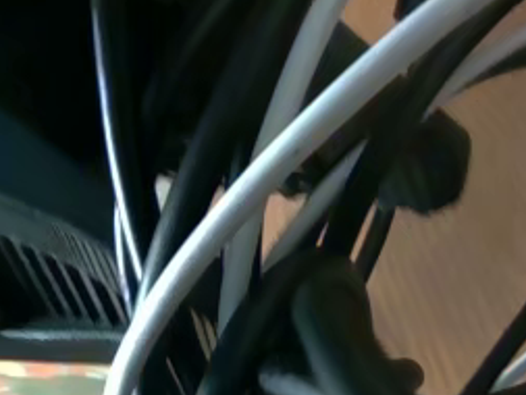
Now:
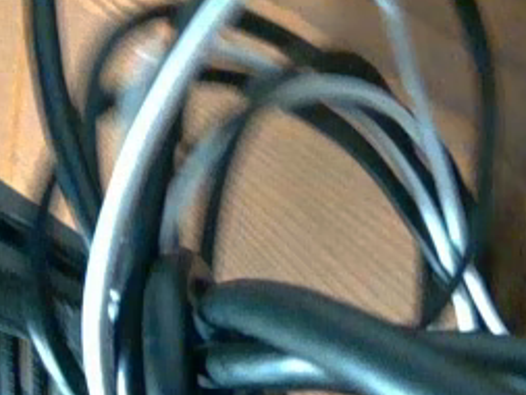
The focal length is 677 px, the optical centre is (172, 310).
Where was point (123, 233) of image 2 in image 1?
moved
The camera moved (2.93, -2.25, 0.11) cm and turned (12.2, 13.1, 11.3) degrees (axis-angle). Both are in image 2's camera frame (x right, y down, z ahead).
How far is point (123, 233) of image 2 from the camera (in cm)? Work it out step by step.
In image 1: it moved, so can't triangulate
Depth ~ 9.7 cm
